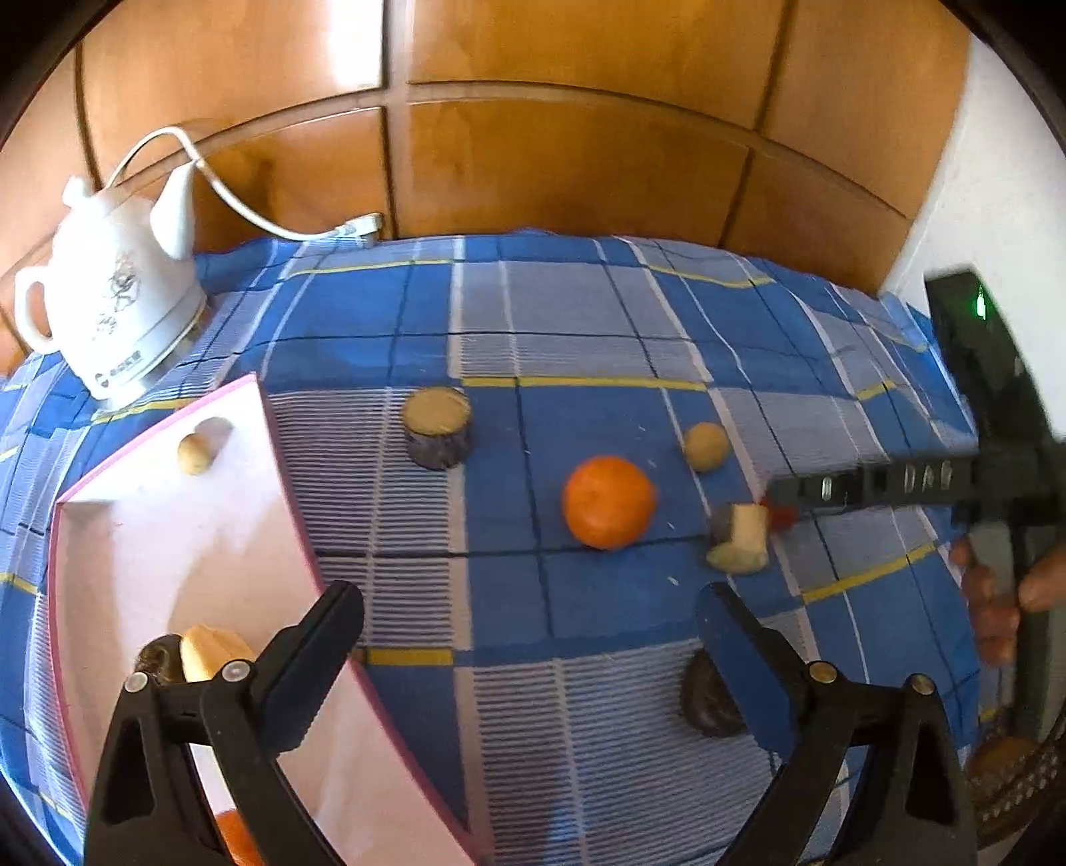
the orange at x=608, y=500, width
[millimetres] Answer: For the orange at x=608, y=500, the width is 40 millimetres.
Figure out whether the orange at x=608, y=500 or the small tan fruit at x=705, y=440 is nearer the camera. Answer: Of the small tan fruit at x=705, y=440 and the orange at x=608, y=500, nearest the camera position is the orange.
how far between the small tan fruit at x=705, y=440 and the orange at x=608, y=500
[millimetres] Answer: Measured point to point, the small tan fruit at x=705, y=440 and the orange at x=608, y=500 are 82 millimetres apart.
